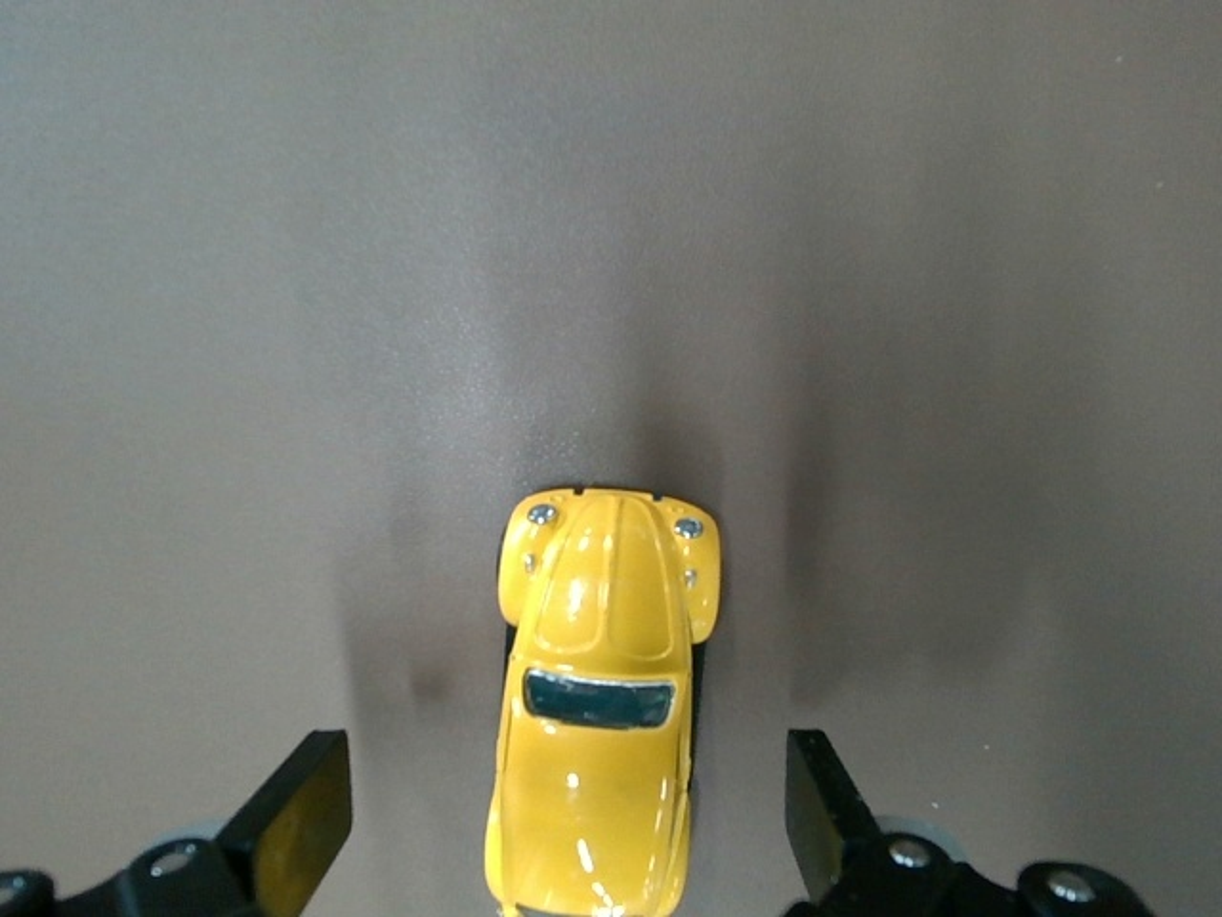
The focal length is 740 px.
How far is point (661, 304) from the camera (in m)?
0.16
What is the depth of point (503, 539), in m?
0.16
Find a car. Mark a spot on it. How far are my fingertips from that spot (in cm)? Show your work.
Where the fingertips would meet: pixel (570, 746), depth ≈ 16.4 cm
Car: pixel (608, 574), depth ≈ 14.5 cm
Forward = object depth - fingertip depth = 14.5 - 16.4 = -1.9 cm
Right of the fingertips ≈ 0.9 cm
Down from the fingertips ≈ -4.1 cm
Total distance = sqrt(forward^2 + right^2 + down^2) = sqrt((-1.9)^2 + 0.9^2 + (-4.1)^2) = 4.6 cm
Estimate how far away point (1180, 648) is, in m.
0.17
